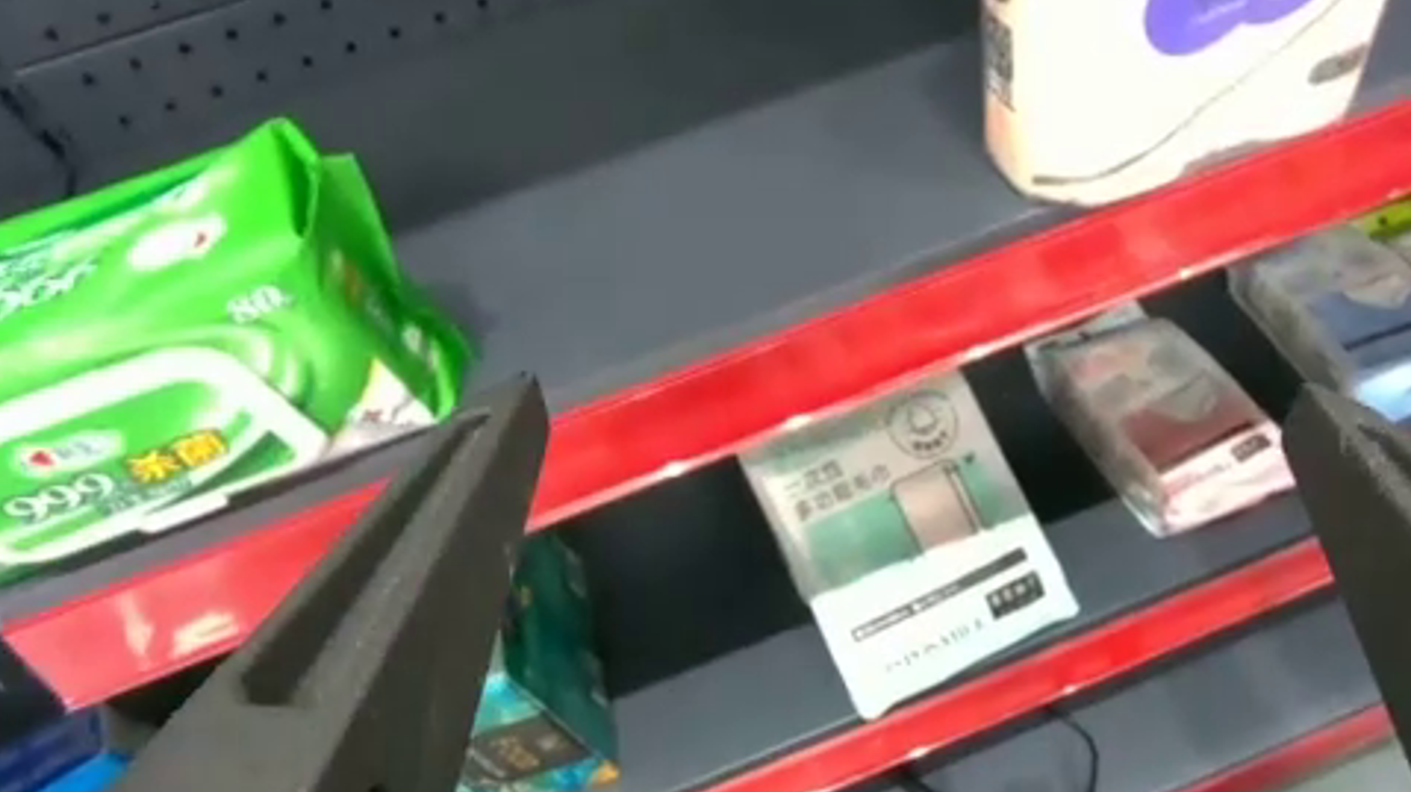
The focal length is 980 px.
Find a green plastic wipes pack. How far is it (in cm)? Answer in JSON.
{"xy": [148, 354], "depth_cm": 27.9}
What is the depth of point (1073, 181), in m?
0.376
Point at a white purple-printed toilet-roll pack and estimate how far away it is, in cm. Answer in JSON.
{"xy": [1191, 30], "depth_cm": 33.3}
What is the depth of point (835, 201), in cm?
40.3
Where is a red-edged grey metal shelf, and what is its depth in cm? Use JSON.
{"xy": [790, 354], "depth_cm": 37.0}
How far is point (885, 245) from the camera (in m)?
0.383
